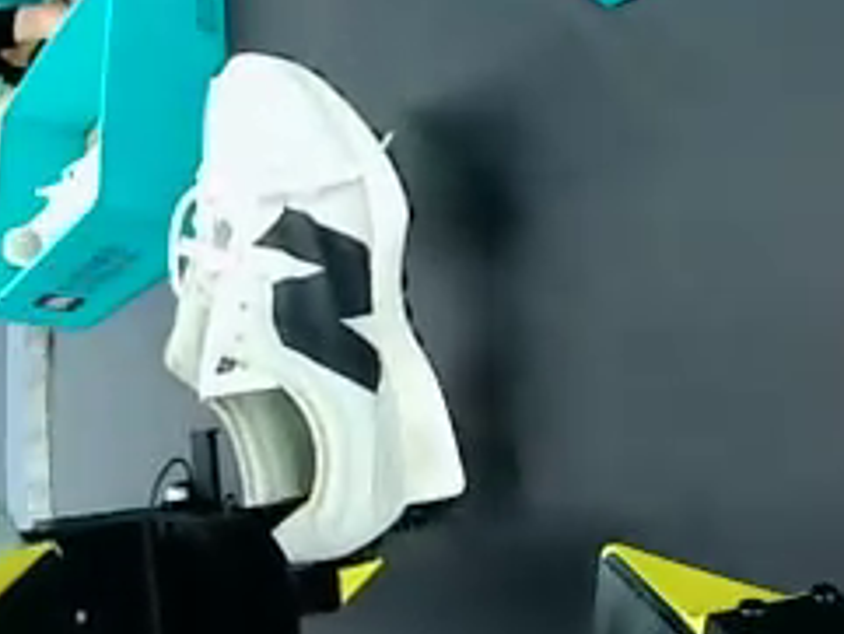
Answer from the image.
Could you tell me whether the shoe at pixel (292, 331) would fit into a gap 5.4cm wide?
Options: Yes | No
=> No
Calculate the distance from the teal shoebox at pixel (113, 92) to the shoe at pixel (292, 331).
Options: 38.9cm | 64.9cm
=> 38.9cm
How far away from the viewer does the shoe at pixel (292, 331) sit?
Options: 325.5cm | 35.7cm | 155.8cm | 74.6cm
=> 35.7cm
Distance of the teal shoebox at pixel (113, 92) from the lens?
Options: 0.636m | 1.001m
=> 0.636m
